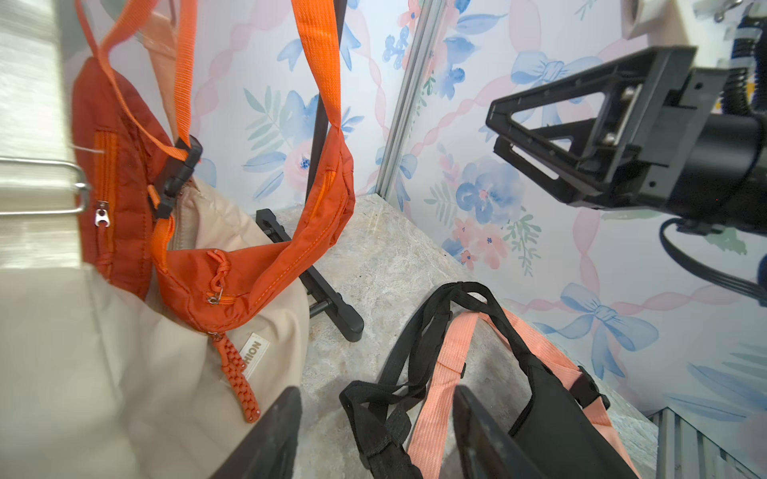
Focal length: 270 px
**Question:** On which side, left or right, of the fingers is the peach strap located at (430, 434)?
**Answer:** Measured against the claw, the peach strap located at (430, 434) lies right.

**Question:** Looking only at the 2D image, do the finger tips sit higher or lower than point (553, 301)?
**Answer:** The finger tips are lower in the 2D image.

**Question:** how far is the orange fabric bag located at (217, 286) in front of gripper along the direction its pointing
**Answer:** Moving straight along its axis, the tool tip reaches the level of the orange fabric bag located at (217, 286) after 17.0 cm.

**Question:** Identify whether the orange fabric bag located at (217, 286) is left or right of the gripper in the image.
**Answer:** The orange fabric bag located at (217, 286) is positioned to the gripper's left.

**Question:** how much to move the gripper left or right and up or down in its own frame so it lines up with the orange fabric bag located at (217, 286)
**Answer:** The alignment correction needed for the orange fabric bag located at (217, 286) in the end effector's frame is 16.8 cm left and 7.6 cm down.

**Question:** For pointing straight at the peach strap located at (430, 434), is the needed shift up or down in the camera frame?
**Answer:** To line up on the peach strap located at (430, 434), the camera view shows the gripper should go down.

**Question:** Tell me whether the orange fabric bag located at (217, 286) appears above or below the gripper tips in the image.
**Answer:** The orange fabric bag located at (217, 286) appears above the gripper tips in the image.

